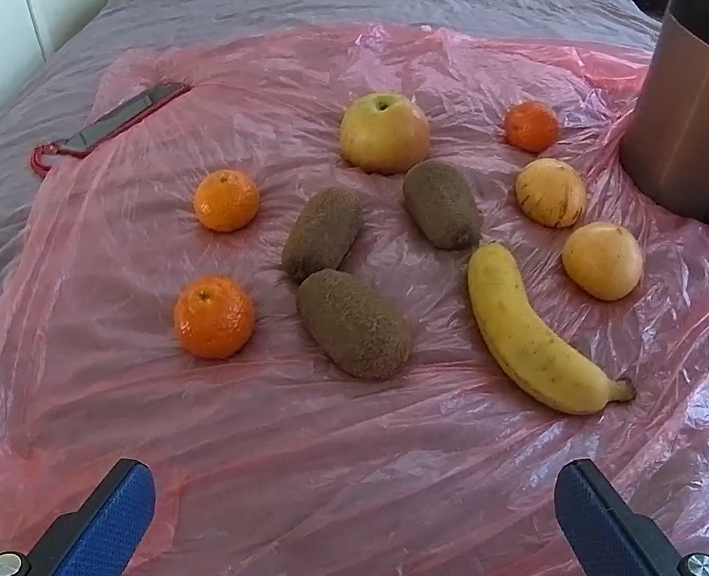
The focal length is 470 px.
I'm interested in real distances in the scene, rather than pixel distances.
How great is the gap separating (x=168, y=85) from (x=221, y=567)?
54.2cm

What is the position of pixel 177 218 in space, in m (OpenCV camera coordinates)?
(-0.126, -0.051, 0.320)

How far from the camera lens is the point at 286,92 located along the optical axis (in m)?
0.426

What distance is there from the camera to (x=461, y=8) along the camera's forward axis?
2.257 feet

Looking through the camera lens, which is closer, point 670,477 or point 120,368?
point 670,477

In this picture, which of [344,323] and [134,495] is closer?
[134,495]

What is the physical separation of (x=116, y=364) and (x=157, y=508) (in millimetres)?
93

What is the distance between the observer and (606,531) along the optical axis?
0.243 ft

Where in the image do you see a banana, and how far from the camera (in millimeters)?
(537,333), 226 millimeters

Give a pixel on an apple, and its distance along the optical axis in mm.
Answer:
(385,133), 335 mm

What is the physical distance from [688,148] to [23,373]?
503 mm

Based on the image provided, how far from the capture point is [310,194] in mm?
336

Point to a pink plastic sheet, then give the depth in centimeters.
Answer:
(348,500), 17.8 centimeters

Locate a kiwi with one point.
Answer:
(352, 323)

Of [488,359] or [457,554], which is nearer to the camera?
[457,554]

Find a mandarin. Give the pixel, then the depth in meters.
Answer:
[214, 317], 0.239 meters

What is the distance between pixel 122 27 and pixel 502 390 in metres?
0.947

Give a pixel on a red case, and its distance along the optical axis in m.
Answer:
[121,118], 0.470 m

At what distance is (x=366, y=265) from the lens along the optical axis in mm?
288

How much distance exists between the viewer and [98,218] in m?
0.318

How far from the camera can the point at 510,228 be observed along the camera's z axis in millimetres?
307

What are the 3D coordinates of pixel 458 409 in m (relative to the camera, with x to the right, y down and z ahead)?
(0.048, 0.055, 0.208)

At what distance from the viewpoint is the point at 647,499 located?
0.533 feet
